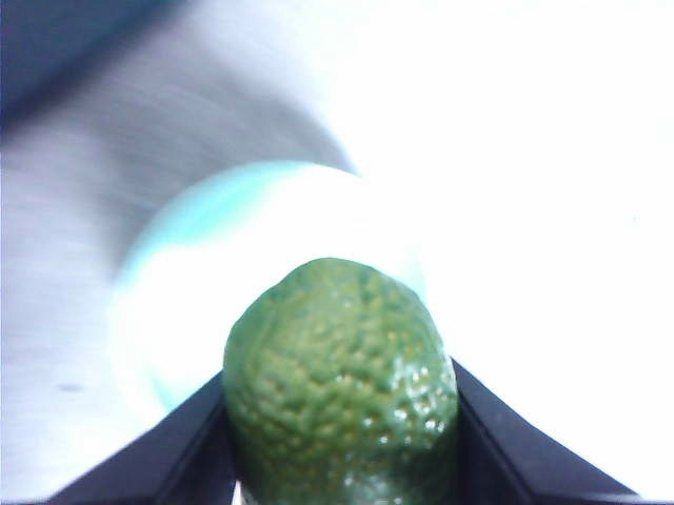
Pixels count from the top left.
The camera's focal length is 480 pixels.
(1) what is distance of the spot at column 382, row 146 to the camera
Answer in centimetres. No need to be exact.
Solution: 24 centimetres
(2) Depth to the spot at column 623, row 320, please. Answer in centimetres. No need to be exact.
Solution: 30 centimetres
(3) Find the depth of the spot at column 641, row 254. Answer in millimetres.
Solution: 297 millimetres
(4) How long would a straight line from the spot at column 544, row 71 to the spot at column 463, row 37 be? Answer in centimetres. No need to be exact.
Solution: 5 centimetres
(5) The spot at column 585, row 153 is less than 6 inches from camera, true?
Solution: No
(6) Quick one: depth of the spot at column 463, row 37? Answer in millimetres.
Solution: 245 millimetres
